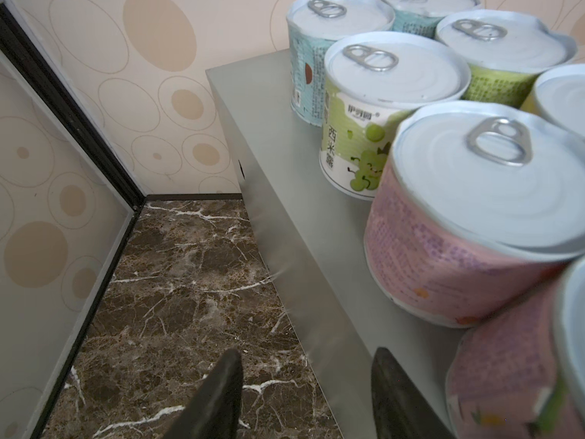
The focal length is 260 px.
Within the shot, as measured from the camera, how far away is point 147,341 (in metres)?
0.466

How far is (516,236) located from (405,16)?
175 mm

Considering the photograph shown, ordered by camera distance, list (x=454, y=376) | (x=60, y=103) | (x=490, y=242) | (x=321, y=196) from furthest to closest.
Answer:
(x=60, y=103) > (x=321, y=196) > (x=454, y=376) > (x=490, y=242)

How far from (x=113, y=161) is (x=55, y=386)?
41.2 cm

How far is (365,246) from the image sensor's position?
0.137 metres

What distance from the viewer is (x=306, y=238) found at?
0.148m

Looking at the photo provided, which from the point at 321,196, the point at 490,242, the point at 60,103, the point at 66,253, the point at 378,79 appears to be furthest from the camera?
the point at 66,253

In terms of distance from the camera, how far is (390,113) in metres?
0.117

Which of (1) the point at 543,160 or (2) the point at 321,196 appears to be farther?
(2) the point at 321,196

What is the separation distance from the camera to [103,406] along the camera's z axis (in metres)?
0.416

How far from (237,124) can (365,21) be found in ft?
0.380

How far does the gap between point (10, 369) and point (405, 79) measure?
63.7 centimetres

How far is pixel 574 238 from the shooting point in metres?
0.072

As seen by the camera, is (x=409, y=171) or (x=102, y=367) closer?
(x=409, y=171)

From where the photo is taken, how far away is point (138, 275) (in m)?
0.541

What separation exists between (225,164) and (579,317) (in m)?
0.616

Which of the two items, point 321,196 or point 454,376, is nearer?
point 454,376

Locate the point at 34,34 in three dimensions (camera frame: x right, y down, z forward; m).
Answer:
(-0.400, -0.269, 0.421)

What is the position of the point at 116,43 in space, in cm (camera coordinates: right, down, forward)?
(-28.1, -26.4, 42.8)

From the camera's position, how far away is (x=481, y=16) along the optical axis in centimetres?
16.6

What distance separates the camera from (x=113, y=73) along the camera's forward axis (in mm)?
465

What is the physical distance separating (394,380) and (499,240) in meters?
0.050

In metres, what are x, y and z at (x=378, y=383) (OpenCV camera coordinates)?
(0.028, 0.050, 0.084)
